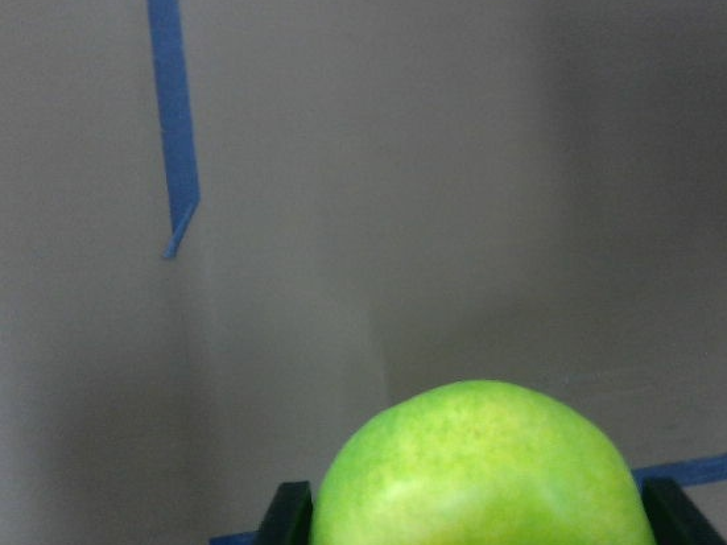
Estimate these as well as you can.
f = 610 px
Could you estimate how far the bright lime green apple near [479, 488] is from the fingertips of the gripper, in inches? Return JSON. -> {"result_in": 0.6}
